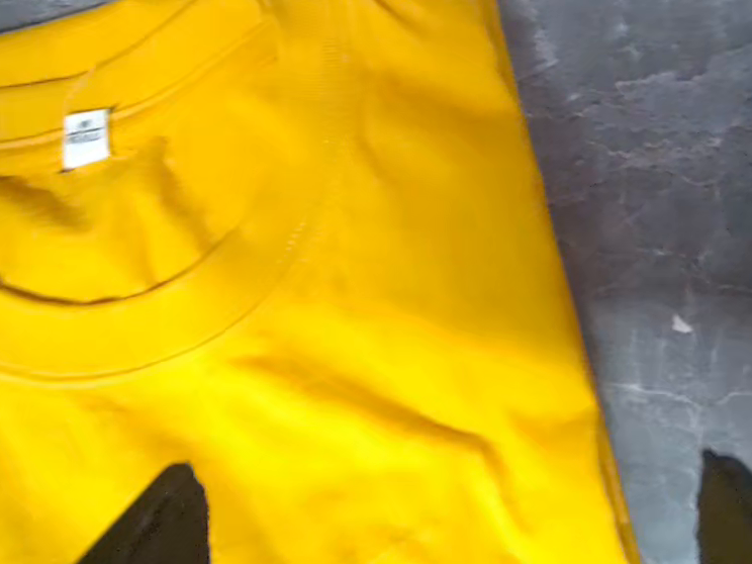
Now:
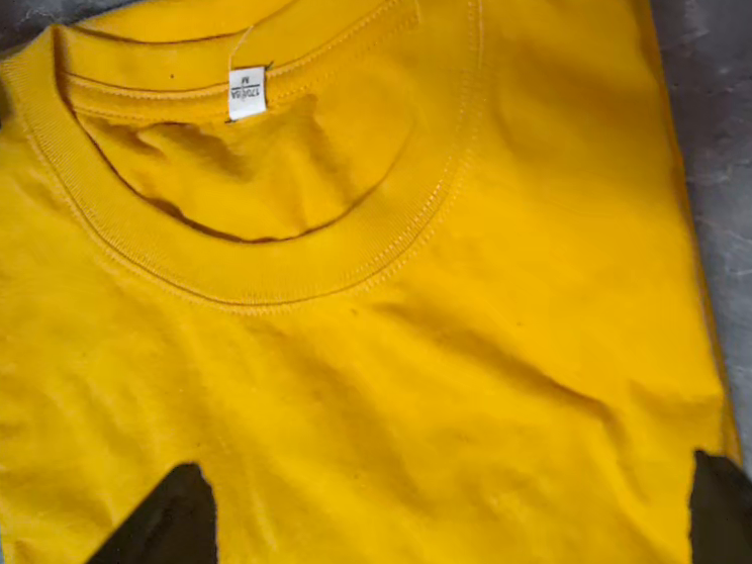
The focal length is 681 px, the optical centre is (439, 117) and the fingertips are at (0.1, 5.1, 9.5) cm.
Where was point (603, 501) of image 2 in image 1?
[488, 543]
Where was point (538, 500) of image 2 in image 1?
[419, 553]
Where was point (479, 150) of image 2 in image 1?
[346, 182]
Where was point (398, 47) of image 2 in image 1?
[258, 81]
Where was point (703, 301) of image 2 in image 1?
[573, 318]
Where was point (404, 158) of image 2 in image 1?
[266, 196]
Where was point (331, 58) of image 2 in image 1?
[184, 96]
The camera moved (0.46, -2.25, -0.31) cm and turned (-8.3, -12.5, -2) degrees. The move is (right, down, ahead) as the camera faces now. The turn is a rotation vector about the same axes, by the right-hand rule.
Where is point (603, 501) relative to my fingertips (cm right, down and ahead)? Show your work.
In image 1: (488, 543)
Lens distortion: small
Corrected for the turn = (488, 543) rotated by (8.3, 12.5, 2) degrees = (620, 432)
Shift in y = 432 - 501 = -69 px
Pixels from centre = 432 - 117 = 315 px
Depth = (focal length * move down - pixels from centre * move ahead) / shift = (681 * (-2.25) - 315 * (-0.31)) / (-69) = (-1532.25 - (-97.65)) / (-69) = -1434.6 / (-69) = 20.8 cm
Right of the camera ~ 5.0 cm
Down from the camera ~ 11.0 cm
Offset = (right, down, depth) - fingertips = (5.0, 11.0, 20.8) - (0.1, 5.1, 9.5) = (4.9, 5.9, 11.3) cm
Between the fingers? no
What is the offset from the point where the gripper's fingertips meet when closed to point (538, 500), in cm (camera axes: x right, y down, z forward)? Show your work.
In image 1: (419, 553)
Lens distortion: small
Corrected for the turn = (419, 553) rotated by (8.3, 12.5, 2) degrees = (552, 431)
Shift in y = 431 - 500 = -69 px
Pixels from centre = 431 - 117 = 314 px
Depth = (focal length * move down - pixels from centre * move ahead) / shift = (681 * (-2.25) - 314 * (-0.31)) / (-69) = (-1532.25 - (-97.34)) / (-69) = -1434.91 / (-69) = 20.8 cm
Right of the camera ~ 3.0 cm
Down from the camera ~ 11.0 cm
Offset = (right, down, depth) - fingertips = (3.0, 11.0, 20.8) - (0.1, 5.1, 9.5) = (2.9, 5.9, 11.3) cm
Between the fingers? no
